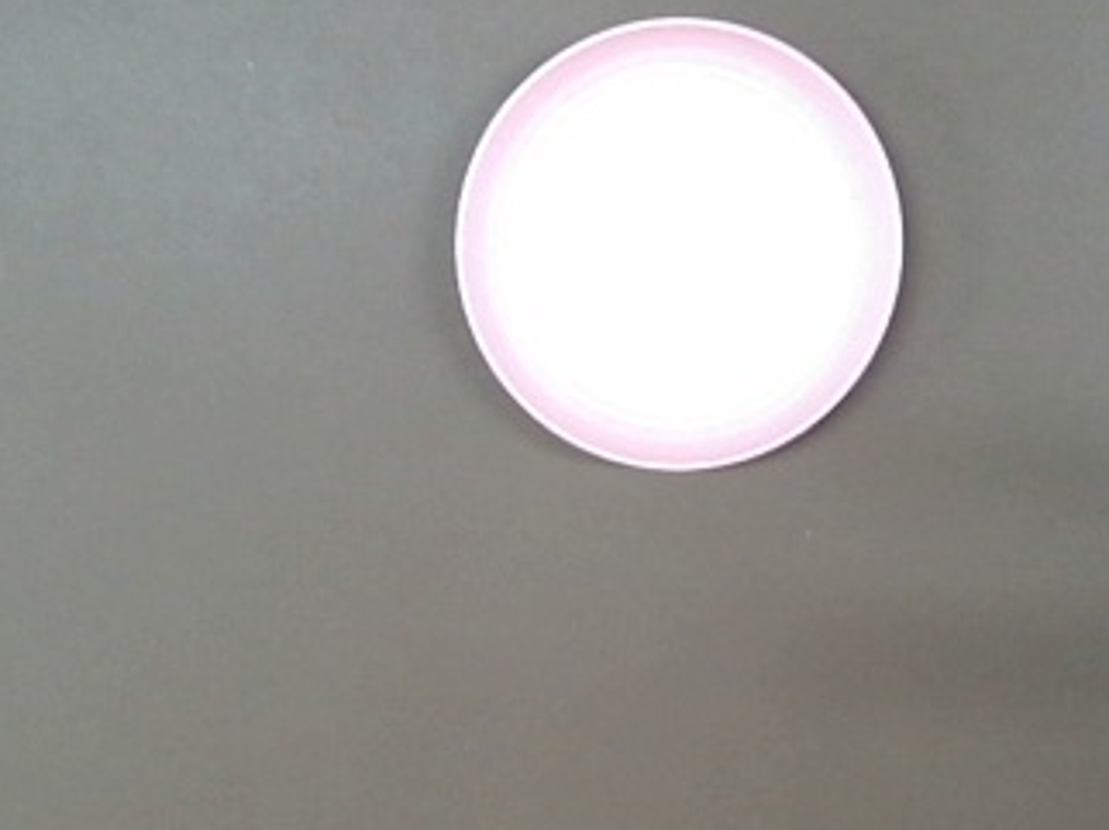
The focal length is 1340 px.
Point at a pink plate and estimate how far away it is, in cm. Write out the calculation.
Location: (676, 208)
Edge pixels: (680, 18), (680, 470)
Apparent size = 470 - 18 = 452 px
Actual size ≈ 19.8 cm
Depth = focal length * actual size / apparent size = 1340 * 19.8 / 452 = 58.7 cm
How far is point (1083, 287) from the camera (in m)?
0.613
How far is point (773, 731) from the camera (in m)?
0.656
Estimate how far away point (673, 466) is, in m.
0.611
